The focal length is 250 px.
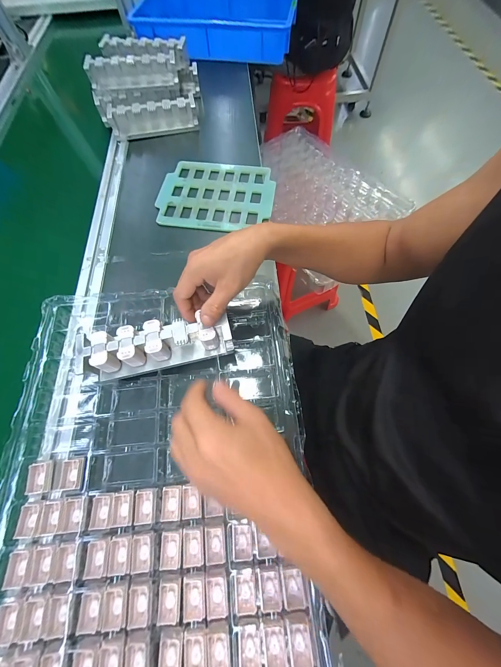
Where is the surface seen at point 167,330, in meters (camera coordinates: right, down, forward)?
(-0.105, -0.003, 0.315)

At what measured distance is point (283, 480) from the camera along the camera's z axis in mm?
185

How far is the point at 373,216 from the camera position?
0.730m

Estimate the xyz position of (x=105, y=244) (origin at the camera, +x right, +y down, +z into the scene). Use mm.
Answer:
(-265, -162, 455)

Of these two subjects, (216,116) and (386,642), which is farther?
(216,116)

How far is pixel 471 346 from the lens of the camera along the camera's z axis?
21.3cm

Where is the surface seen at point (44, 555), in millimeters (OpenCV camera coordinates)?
(-229, 248, 278)

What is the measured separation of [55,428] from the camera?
334 millimetres

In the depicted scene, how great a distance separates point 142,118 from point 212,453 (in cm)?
72.2

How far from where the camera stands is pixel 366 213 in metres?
0.730

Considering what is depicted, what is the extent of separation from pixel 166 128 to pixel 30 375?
0.604 meters

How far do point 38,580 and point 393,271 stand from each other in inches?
22.31

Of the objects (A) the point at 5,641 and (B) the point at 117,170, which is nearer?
(A) the point at 5,641

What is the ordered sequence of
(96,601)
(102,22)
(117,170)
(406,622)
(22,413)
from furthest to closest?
(102,22), (117,170), (22,413), (96,601), (406,622)

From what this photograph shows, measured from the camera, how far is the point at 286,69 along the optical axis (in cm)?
111.3

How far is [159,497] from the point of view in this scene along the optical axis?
29.0cm

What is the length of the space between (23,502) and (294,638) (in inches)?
12.74

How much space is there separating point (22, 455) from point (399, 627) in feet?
1.308

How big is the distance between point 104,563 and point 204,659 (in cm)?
13.7

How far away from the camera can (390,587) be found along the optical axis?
0.180 metres

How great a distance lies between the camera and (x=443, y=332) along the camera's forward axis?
244mm

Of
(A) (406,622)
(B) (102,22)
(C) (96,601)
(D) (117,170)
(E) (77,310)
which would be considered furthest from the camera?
(B) (102,22)

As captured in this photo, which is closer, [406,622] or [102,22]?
[406,622]
